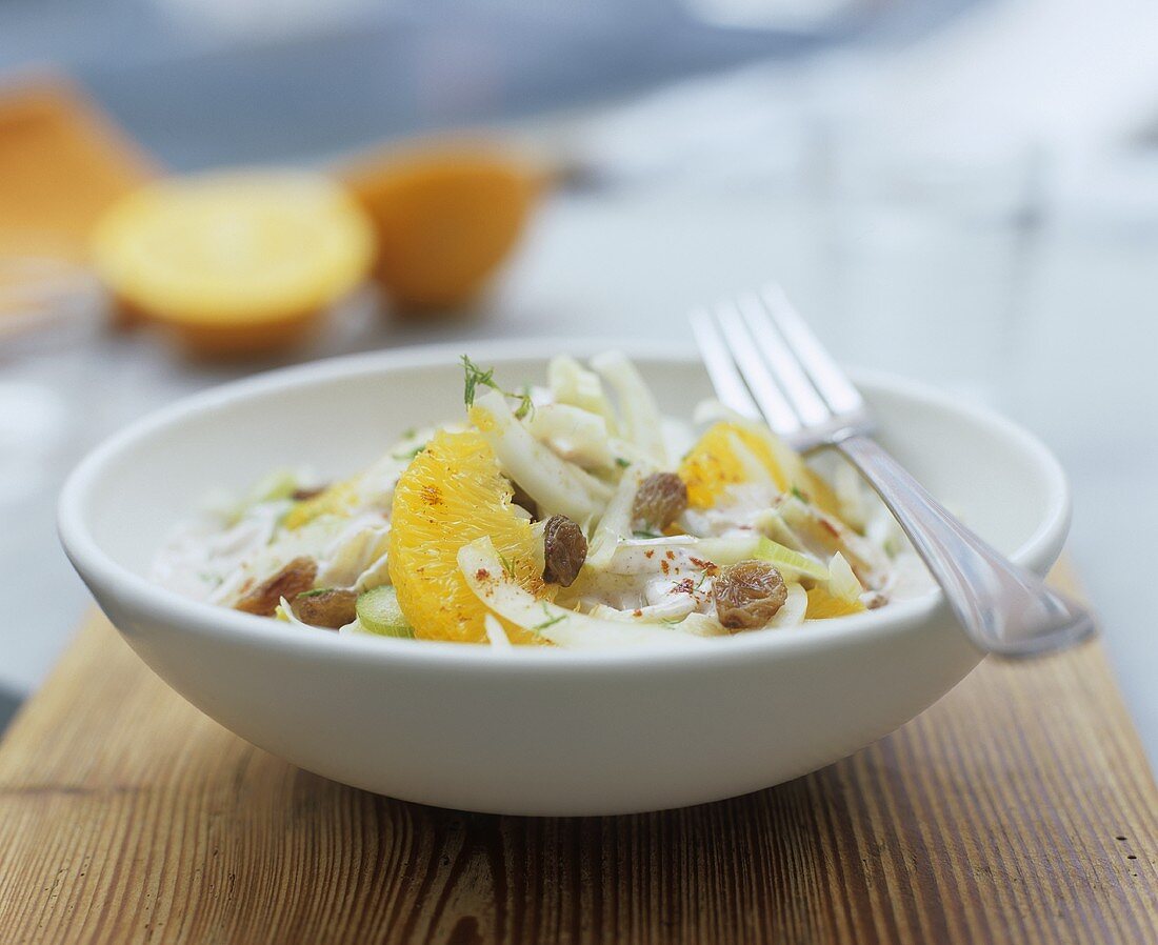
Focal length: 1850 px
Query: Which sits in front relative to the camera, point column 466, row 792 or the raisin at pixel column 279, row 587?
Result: Point column 466, row 792
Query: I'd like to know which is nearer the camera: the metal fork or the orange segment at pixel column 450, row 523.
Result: The orange segment
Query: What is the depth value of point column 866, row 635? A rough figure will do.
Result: ~11 inches
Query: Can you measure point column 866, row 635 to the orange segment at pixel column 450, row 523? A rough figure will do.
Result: ~3 inches
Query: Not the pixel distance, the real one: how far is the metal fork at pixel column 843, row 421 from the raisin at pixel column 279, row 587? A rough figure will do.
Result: ~5 inches
